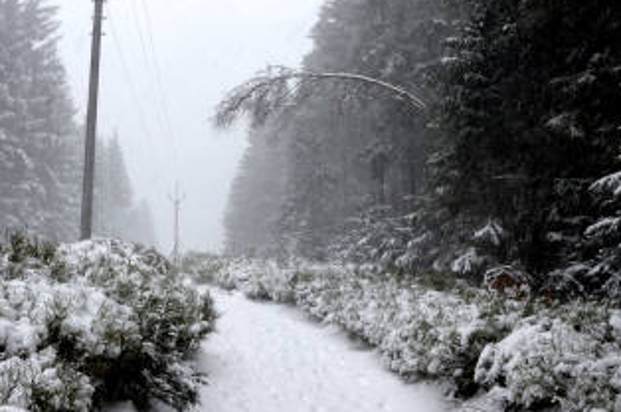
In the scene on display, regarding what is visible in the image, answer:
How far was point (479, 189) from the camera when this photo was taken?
1219 centimetres

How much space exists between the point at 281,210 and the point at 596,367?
30.5 meters

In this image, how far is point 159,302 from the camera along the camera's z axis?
7628 millimetres

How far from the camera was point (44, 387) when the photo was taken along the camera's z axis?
176 inches

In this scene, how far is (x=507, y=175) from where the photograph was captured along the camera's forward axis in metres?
11.4

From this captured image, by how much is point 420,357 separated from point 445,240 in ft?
22.0

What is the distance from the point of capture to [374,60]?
21382 millimetres

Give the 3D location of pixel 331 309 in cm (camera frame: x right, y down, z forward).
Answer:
(42, 222, 1375)

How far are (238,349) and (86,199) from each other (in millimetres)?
7774

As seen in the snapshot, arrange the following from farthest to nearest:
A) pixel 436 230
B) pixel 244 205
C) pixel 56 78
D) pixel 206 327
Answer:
pixel 244 205
pixel 56 78
pixel 436 230
pixel 206 327

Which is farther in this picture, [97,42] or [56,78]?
[56,78]

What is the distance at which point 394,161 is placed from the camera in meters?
22.5

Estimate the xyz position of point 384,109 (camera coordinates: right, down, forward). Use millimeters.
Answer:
(2424, -3213, 20906)

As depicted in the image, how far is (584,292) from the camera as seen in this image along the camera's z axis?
32.0 feet

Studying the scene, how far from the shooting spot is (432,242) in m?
16.7

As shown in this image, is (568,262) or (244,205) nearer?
(568,262)

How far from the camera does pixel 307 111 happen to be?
1226 inches

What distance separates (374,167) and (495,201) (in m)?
10.0

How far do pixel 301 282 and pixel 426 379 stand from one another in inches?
323

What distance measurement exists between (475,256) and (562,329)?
6182 mm

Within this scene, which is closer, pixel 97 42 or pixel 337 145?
pixel 97 42

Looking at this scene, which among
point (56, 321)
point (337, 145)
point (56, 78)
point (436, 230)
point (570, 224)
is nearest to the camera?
point (56, 321)

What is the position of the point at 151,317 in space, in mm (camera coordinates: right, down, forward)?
(-1799, 1250, 6986)
